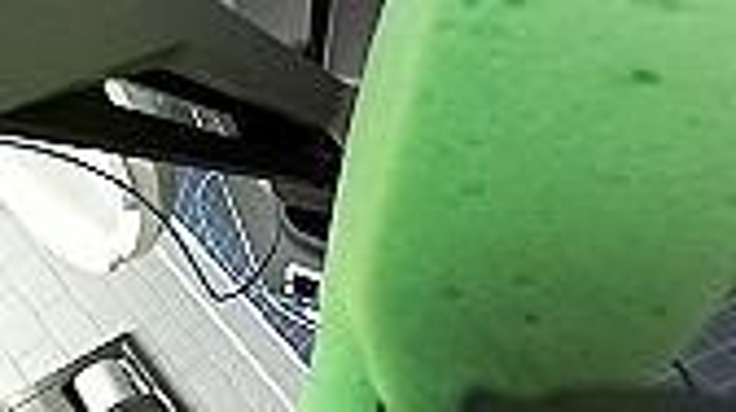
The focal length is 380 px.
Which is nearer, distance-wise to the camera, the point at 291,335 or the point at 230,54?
the point at 230,54

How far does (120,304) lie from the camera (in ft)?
3.476

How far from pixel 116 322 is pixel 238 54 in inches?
43.57

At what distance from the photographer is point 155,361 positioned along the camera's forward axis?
1027 mm

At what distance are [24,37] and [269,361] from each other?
113.8 cm

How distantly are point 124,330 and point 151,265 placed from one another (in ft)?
0.647

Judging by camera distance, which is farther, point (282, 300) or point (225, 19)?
point (282, 300)

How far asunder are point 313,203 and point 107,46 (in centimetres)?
26.1

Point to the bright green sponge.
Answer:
(527, 199)

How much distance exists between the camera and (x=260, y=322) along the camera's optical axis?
118.0 cm

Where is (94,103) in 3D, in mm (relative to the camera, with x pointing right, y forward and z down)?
(-102, 148, -41)

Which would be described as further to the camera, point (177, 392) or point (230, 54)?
point (177, 392)

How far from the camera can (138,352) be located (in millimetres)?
1018

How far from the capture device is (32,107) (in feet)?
0.432

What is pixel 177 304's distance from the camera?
1.118 metres

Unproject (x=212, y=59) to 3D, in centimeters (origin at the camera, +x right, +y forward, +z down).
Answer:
(-6.6, 17.3, -6.8)

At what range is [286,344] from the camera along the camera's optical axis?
1.146m

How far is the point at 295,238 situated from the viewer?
0.500m
